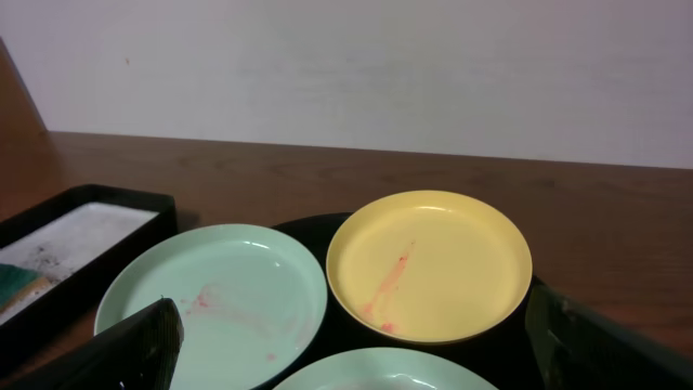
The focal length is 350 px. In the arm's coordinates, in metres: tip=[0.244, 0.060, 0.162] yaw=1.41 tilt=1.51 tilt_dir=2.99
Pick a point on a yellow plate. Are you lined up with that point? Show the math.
Yellow plate: at (430, 263)
Where the gripper would land, going straight down: below the image
Error right in the image ≈ 0.071 m
Error up in the image ≈ 0.198 m
Image right, in the arm's axes = (cos(yaw), sin(yaw)) = (cos(1.41), sin(1.41)) = (0.160, 0.987)
Image up, in the arm's axes = (-sin(yaw), cos(yaw)) = (-0.987, 0.160)
Move = error right × image right + error up × image up = 0.071 × (0.160, 0.987) + 0.198 × (-0.987, 0.160) = (-0.184, 0.102) m
Target = tip + move = (0.244, 0.060) + (-0.184, 0.102) = (0.060, 0.162) m
Distance to move = √((-0.184)² + 0.102²) = 0.210 m
Lined up (within 0.02 m)? 0.210 ≥ 0.02, so no
